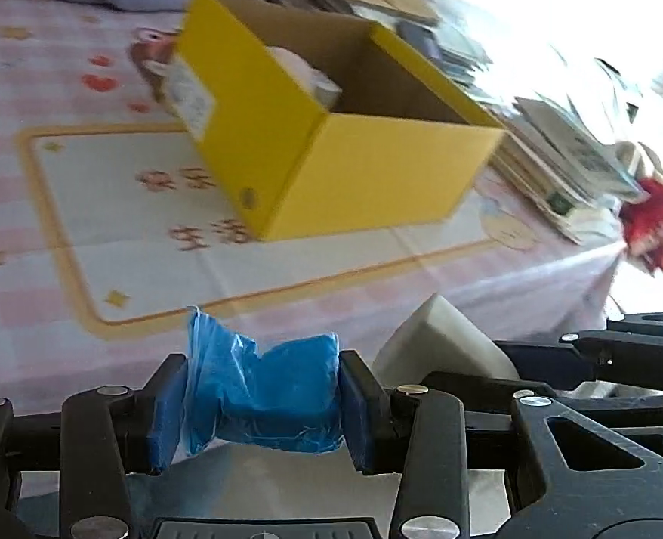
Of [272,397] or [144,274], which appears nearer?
[272,397]

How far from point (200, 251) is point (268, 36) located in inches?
10.49

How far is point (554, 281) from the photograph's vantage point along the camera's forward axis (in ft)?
2.273

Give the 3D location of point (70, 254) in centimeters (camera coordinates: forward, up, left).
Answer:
(33.5, 0.8, 16.7)

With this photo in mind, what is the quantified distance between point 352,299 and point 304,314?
0.050 m

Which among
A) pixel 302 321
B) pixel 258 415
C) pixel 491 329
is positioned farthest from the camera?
pixel 491 329

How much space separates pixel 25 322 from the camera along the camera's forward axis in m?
0.285

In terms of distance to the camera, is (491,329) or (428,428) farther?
(491,329)

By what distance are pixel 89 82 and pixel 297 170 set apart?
0.250 meters

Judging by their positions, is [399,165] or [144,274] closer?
[144,274]

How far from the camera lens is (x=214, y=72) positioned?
1.457 feet

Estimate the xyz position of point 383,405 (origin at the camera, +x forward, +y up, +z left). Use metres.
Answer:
(0.107, -0.026, -0.010)

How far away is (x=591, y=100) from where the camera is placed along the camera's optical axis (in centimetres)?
186.6

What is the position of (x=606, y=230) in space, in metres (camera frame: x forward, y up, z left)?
(0.810, 0.053, -0.434)

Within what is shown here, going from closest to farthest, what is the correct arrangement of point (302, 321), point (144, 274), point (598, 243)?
point (144, 274), point (302, 321), point (598, 243)

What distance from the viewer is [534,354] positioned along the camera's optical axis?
0.216 m

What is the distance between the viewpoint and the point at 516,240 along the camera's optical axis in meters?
0.638

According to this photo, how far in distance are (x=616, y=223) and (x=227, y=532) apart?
36.89 inches

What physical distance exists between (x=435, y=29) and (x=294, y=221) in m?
0.602

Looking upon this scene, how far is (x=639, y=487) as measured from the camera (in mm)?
67

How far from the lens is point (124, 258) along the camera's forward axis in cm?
35.4

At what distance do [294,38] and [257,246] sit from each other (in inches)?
10.26

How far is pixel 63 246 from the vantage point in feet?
1.101
